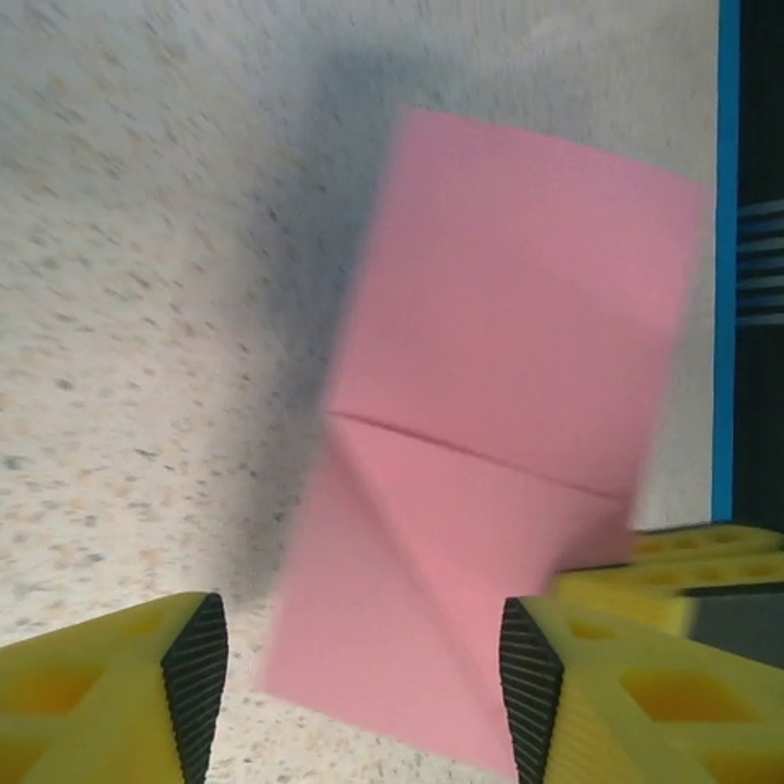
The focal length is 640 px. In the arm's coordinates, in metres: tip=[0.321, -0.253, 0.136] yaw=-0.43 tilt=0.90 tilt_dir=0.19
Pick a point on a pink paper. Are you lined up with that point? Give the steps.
Pink paper: at (494, 400)
Spot straight below the gripper: (51, 507)
Error right in the picture ≈ 0.090 m
Error up in the picture ≈ 0.031 m
Picture right, in the arm's axes = (cos(yaw), sin(yaw)) = (cos(-0.43), sin(-0.43)) = (0.909, -0.417)
Picture up, in the arm's axes = (-sin(yaw), cos(yaw)) = (0.417, 0.909)
Move = error right × picture right + error up × picture up = 0.090 × (0.909, -0.417) + 0.031 × (0.417, 0.909) = (0.095, -0.009) m
New position = tip + move = (0.321, -0.253) + (0.095, -0.009) = (0.416, -0.262) m
Length of the move = √(0.095² + (-0.009)²) = 0.095 m
Lined up (within 0.02 m)? 0.095 ≥ 0.02, so no
